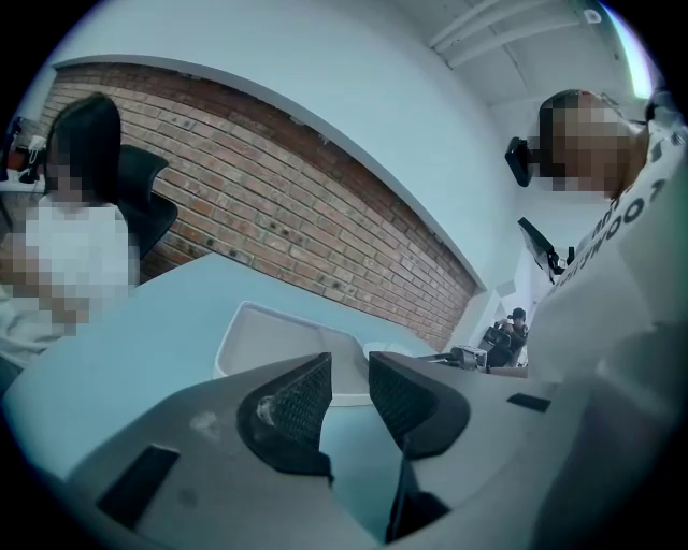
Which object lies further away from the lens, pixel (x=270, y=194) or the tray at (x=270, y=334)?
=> It would be pixel (x=270, y=194).
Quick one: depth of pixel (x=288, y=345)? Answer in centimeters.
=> I'd estimate 30.2 centimeters.
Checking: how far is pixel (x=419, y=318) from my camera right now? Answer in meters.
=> Roughly 1.223 meters.
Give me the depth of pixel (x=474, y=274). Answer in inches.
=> The depth is 49.6 inches.
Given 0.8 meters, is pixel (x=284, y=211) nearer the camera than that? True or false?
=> true
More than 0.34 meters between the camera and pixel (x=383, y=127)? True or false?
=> true
